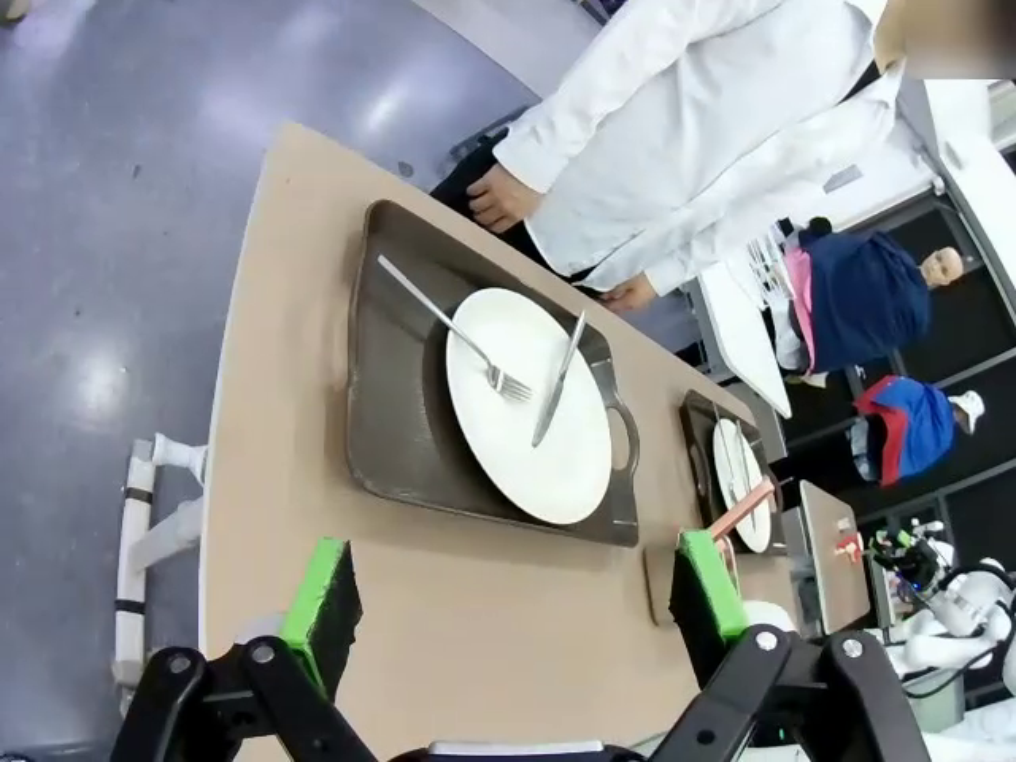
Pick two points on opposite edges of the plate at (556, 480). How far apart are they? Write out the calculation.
Actual size ≈ 25.2 cm
Opposite edges: (481, 291), (577, 522)
Apparent size = √((577 - 481)² + (522 - 291)²) = 250 px
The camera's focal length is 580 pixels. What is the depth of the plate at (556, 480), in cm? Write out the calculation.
Distance = focal length · actual size / apparent size = 580 · 25.2 / 250 = 58.5 cm
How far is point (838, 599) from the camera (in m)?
1.845
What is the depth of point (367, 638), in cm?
37.0
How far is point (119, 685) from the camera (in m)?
0.772
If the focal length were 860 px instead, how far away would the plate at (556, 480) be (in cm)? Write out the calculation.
Distance = focal length · actual size / apparent size = 860 · 25.2 / 250 = 86.7 cm
